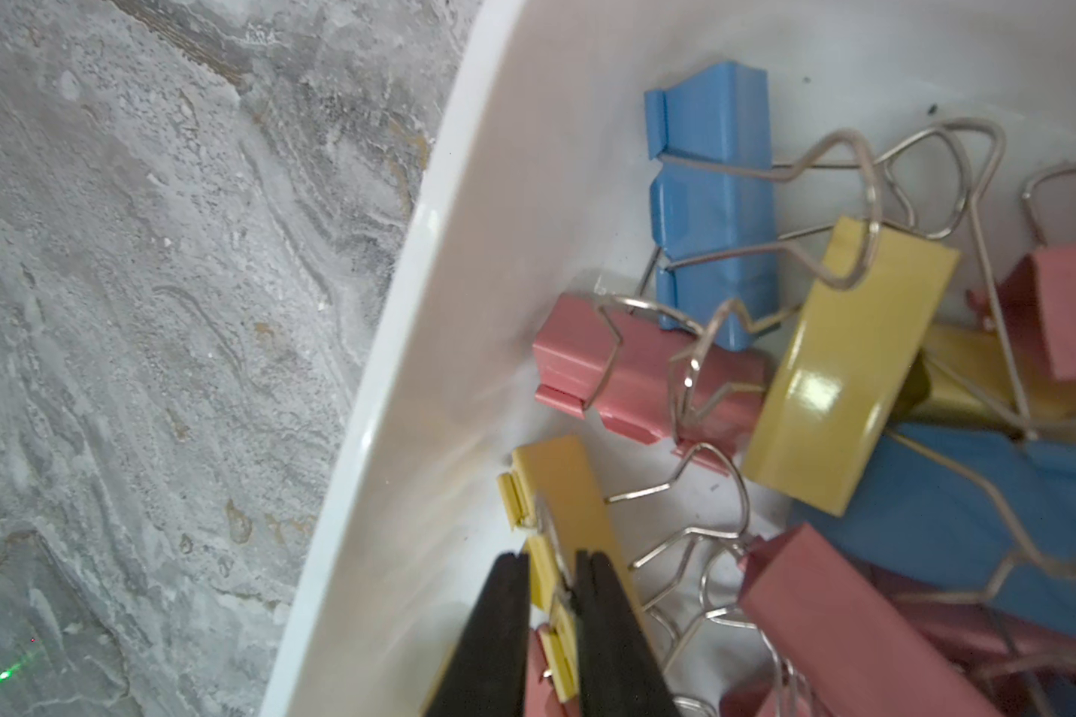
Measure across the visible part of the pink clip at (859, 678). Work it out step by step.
True size: about 1.9 cm
Edge pixels: (830, 708), (911, 627)
Size in pixels = sqrt((911 - 830)^2 + (708 - 627)^2) = 115 px
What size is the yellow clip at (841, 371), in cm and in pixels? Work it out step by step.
True size: about 4.8 cm
Edge pixels: (787, 494), (903, 233)
Size in pixels = sqrt((903 - 787)^2 + (494 - 233)^2) = 286 px
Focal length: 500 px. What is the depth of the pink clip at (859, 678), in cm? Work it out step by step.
Depth = focal length * true size / size in pixels = 500 * 1.9 / 115 = 8.3 cm
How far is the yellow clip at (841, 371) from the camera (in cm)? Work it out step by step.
Depth = focal length * true size / size in pixels = 500 * 4.8 / 286 = 8.4 cm
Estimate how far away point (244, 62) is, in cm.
16.2
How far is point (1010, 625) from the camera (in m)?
0.083
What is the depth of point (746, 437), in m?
0.107
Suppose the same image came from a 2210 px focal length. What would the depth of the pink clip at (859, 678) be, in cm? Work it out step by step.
Depth = focal length * true size / size in pixels = 2210 * 1.9 / 115 = 36.5 cm
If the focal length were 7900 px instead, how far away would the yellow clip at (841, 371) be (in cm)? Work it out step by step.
Depth = focal length * true size / size in pixels = 7900 * 4.8 / 286 = 132.6 cm
